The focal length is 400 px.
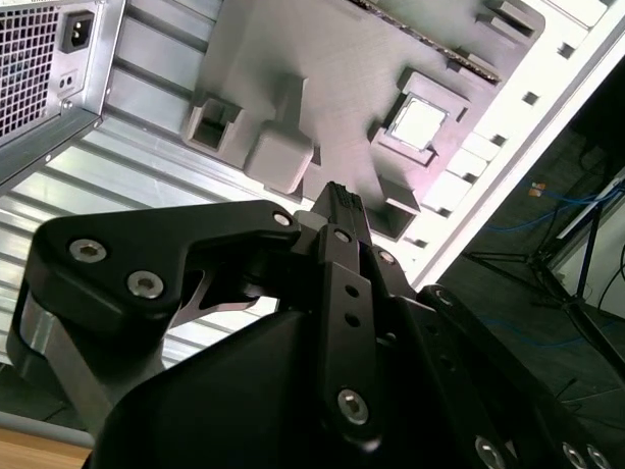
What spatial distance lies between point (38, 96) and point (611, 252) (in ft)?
5.101

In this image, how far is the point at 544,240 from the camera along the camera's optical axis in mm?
1445

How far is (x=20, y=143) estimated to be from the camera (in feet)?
0.809

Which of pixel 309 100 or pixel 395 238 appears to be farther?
pixel 395 238

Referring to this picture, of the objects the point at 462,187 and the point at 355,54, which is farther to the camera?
the point at 462,187

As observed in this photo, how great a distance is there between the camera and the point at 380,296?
0.111m

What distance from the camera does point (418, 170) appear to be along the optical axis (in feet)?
1.174

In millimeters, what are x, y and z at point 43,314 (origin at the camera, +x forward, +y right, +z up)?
(74, -50, -15)

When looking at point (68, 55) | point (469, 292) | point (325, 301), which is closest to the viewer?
point (325, 301)

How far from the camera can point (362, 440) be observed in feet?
0.200

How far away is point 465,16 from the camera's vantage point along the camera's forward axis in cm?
29.1

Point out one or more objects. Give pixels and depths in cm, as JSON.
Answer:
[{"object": "cpu", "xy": [419, 123], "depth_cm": 32.1}]

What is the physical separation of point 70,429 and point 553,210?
1.577 metres

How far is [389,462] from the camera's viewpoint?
6.4cm

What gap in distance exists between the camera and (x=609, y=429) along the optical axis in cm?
209.9

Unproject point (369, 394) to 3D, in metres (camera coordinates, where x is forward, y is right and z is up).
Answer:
(0.070, 0.010, -0.028)

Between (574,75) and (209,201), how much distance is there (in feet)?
1.072

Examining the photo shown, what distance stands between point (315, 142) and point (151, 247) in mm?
275
